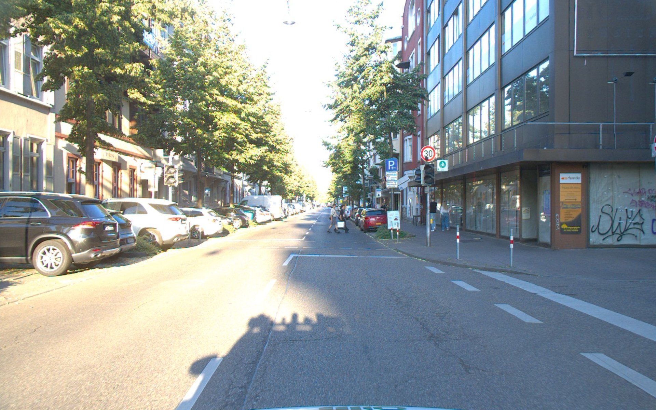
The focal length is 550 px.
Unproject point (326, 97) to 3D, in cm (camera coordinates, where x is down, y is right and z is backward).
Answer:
(-528, -36, -2927)

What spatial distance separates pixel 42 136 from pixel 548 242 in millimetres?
20927

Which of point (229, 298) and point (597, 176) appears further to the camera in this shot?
point (597, 176)

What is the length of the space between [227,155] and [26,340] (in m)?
26.5

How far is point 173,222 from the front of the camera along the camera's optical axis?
19.1m

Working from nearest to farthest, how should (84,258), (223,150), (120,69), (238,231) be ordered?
(84,258) < (120,69) < (238,231) < (223,150)

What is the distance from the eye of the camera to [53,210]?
40.0 ft

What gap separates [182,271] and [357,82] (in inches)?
736

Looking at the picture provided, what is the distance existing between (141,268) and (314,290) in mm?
5976

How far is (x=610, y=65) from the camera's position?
59.3 ft

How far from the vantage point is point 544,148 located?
57.0 ft

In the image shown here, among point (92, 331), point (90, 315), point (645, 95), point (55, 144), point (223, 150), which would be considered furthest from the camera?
point (223, 150)

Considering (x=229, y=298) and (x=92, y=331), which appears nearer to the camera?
(x=92, y=331)

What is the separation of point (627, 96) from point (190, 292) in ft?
50.9

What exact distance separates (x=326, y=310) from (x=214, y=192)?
53.5 m

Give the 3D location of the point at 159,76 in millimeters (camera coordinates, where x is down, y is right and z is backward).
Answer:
(-6516, -9475, -30094)

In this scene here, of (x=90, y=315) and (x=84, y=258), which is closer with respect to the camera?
(x=90, y=315)

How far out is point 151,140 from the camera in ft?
98.8

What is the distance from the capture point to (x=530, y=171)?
21.6 metres

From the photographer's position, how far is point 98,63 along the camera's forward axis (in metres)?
17.3

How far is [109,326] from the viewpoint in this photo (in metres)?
7.00

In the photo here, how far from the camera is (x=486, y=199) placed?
26.5 m

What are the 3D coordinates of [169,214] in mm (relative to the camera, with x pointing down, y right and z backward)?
(415, -5718, -19208)
